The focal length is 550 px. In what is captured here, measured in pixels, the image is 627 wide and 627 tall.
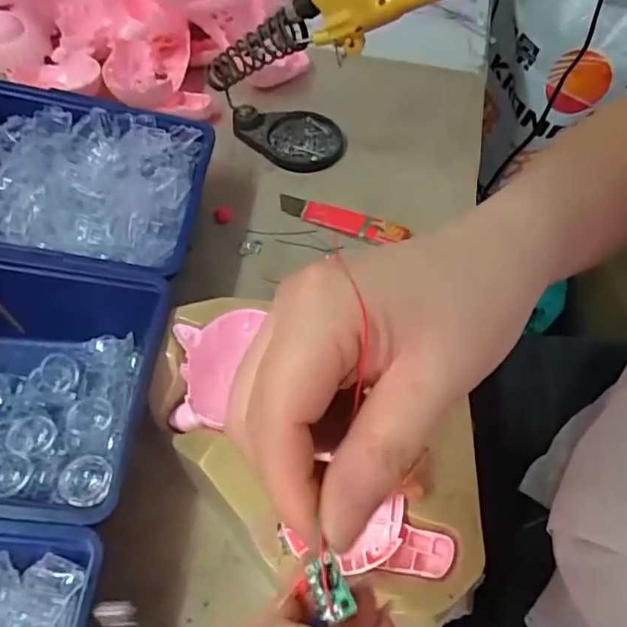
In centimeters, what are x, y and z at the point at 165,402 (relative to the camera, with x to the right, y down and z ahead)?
(-8.4, 5.1, 32.2)

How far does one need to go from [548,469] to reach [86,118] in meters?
0.405

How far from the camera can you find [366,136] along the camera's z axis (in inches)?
19.55

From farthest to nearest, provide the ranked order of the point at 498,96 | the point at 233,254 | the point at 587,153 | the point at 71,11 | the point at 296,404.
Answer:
the point at 498,96
the point at 71,11
the point at 233,254
the point at 587,153
the point at 296,404

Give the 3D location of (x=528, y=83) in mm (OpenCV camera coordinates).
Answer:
(301, -321, 766)

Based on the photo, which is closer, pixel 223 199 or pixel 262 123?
pixel 223 199

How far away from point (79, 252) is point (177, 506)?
166 millimetres

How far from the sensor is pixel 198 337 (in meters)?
0.324

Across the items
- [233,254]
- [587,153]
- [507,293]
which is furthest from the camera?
[233,254]

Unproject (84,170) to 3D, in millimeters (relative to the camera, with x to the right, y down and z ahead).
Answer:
(-155, -97, 390)

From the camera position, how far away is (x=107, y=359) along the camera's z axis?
351 millimetres

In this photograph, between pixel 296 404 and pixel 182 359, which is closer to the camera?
pixel 296 404

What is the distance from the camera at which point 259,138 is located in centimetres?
48.3

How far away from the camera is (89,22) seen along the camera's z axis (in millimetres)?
570

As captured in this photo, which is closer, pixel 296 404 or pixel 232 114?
pixel 296 404

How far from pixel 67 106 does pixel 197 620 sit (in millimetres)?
351

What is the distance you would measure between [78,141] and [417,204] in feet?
0.866

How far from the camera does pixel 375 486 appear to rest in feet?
0.475

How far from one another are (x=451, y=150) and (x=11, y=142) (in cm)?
35.0

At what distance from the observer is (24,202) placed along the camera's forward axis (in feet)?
1.202

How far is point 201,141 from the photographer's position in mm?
412

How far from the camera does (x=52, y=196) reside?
37.1 cm

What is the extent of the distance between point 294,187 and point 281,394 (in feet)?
1.120
